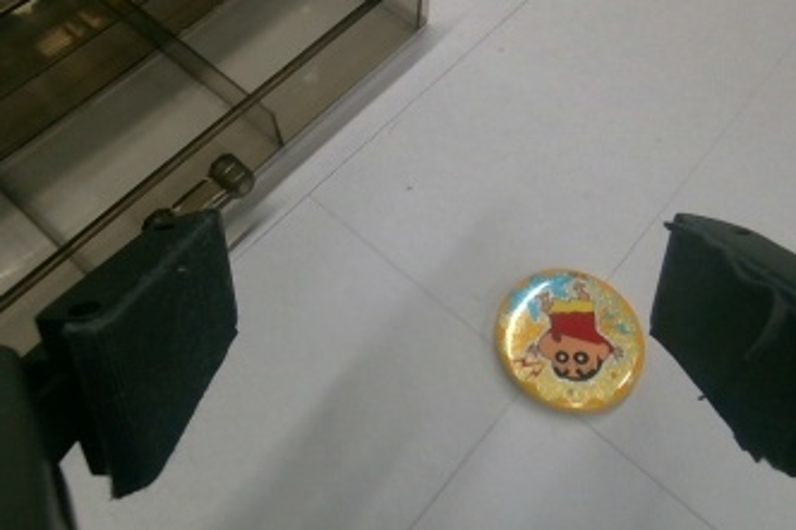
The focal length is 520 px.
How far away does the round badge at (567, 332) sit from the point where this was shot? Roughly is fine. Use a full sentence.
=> The z-distance from the camera to the round badge at (567, 332) is 0.15 metres.
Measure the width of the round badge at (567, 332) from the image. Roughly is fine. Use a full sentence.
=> The round badge at (567, 332) is roughly 0.04 metres across.
